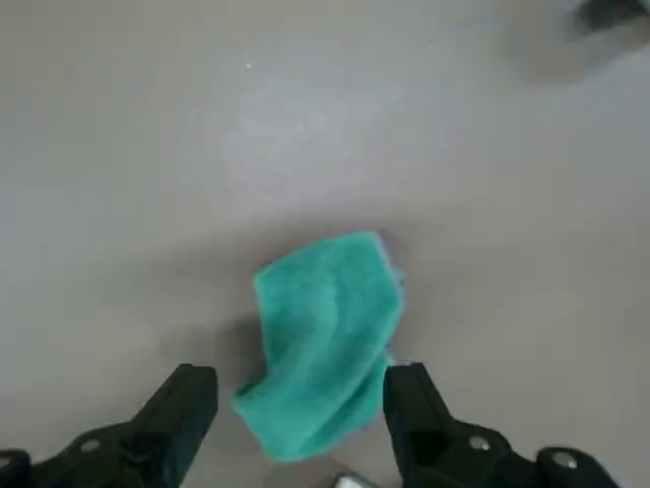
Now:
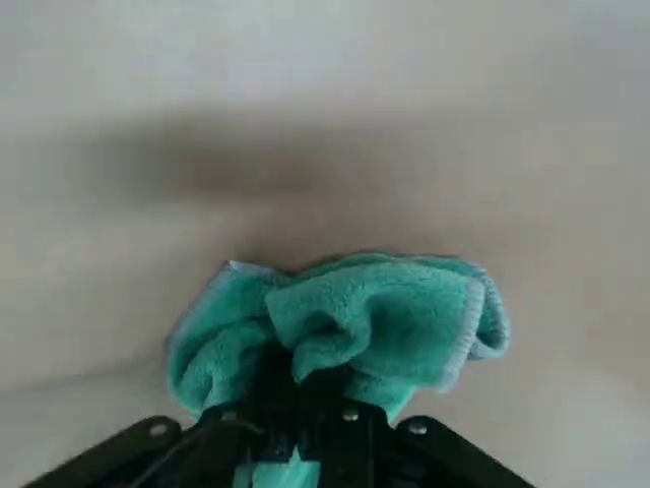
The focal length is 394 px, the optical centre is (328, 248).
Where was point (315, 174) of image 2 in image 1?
[593, 303]
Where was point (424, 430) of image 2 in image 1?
on the gripper
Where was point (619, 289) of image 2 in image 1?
out of view
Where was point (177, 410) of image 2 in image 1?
[518, 439]
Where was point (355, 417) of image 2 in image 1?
on the gripper
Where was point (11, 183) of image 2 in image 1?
[462, 320]
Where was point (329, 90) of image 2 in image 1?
[599, 265]
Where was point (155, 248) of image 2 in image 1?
[517, 346]
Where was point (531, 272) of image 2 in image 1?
out of view
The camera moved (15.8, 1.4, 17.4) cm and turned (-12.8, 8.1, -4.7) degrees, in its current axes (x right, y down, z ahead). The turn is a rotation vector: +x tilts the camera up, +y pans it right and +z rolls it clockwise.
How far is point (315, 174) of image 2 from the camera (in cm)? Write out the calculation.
Same point in image 1: (593, 303)
Lens distortion: small
With the camera's turn undone = (593, 303) rotated by (12.8, -8.1, 4.7) degrees = (515, 231)
Shift in x = 515 − 315 = 200 px
Pixels from centre = 515 − 328 = 187 px
Depth = (focal length × move right − pixels from centre × move ahead) ÷ shift = (394 × 15.8 − 187 × 17.4) ÷ 200 = (6225.2 − 3253.8) ÷ 200 = 2971.4 ÷ 200 = 14.9 cm
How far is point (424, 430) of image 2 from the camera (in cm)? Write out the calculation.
Same point in image 1: it moves with the camera, so can't triangulate
Depth ≈ 9.6 cm
